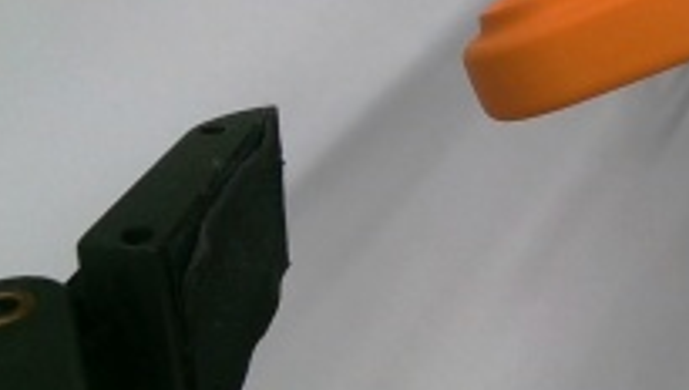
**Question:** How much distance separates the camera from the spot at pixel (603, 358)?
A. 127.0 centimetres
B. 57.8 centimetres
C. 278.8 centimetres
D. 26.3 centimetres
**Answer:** D

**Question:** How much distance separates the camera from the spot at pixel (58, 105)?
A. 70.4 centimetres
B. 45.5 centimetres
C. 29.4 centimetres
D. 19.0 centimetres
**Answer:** C

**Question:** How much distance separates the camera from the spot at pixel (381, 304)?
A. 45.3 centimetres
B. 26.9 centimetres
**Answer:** B

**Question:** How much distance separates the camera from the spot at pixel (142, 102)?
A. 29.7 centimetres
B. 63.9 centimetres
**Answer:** A

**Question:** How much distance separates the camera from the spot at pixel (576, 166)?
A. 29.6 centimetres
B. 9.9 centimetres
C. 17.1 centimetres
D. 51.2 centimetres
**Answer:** A

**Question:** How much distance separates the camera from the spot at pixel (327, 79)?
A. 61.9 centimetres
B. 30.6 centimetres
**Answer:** B

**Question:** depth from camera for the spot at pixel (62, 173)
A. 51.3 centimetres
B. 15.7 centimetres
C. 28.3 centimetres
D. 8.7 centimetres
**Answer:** C

